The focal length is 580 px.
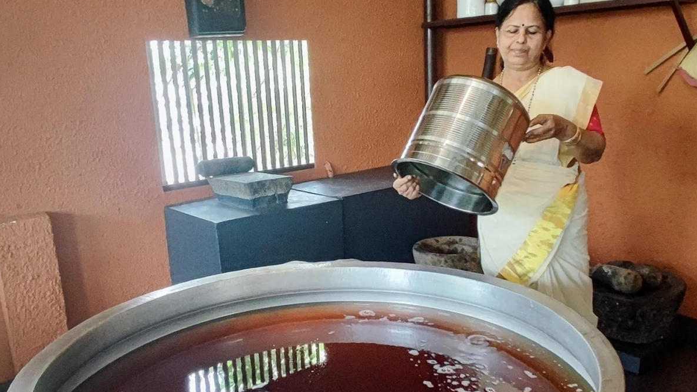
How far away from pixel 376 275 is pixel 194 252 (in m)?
1.08

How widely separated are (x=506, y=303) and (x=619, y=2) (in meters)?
1.78

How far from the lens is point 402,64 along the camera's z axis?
324cm

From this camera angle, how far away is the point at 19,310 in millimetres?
1980

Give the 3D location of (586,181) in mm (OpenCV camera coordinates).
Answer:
(1168, -70, 2865)

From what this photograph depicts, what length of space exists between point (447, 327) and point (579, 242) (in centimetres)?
69

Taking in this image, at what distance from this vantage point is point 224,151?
2.56m

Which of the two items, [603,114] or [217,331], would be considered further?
[603,114]

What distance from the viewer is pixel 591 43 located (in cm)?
272

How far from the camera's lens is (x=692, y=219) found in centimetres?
255

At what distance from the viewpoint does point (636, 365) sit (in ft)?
7.72

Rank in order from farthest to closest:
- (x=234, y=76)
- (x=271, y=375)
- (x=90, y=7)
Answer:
1. (x=234, y=76)
2. (x=90, y=7)
3. (x=271, y=375)

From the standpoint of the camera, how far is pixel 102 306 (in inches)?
88.6

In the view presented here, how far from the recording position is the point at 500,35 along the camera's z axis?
1.65m

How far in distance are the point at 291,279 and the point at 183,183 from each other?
1.29 m

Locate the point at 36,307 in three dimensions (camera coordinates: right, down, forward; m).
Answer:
(-1.09, 0.39, 2.01)

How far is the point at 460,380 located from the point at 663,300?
5.51ft

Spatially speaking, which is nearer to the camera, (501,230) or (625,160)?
(501,230)

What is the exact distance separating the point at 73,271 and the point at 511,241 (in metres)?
1.58

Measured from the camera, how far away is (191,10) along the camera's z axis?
7.67ft

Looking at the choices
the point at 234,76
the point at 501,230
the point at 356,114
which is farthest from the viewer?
the point at 356,114

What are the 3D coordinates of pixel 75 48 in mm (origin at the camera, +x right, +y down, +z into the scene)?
(-986, -533, 2100)
